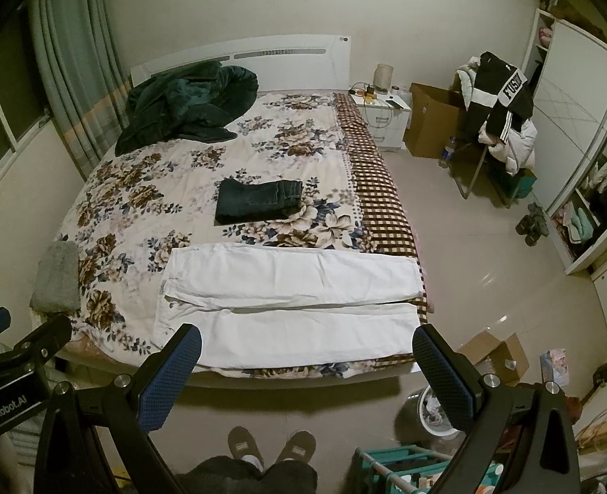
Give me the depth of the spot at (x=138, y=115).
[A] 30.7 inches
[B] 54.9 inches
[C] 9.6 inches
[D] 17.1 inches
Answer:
B
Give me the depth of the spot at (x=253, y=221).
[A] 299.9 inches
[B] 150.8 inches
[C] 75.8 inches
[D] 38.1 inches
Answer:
D
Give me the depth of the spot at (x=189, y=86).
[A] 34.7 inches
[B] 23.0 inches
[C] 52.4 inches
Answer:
C
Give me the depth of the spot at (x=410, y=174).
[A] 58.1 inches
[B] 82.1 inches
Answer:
B
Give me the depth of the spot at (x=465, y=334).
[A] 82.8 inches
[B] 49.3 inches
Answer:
B
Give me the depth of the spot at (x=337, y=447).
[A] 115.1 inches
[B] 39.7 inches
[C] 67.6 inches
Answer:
B
